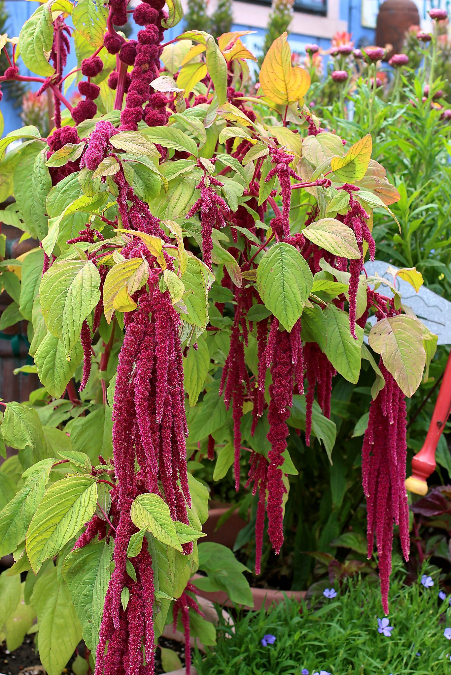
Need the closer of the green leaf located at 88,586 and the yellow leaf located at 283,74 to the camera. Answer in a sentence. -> The green leaf sits closer.
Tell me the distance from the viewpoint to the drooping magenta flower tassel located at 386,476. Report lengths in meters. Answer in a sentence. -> The drooping magenta flower tassel located at 386,476 sits about 1.110 m away.
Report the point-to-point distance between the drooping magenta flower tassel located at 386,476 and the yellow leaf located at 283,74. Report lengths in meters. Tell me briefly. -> Just about 0.494 m.
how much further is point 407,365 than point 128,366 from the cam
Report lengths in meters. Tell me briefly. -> About 0.215 m.
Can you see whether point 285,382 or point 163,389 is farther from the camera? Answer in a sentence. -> It would be point 285,382.
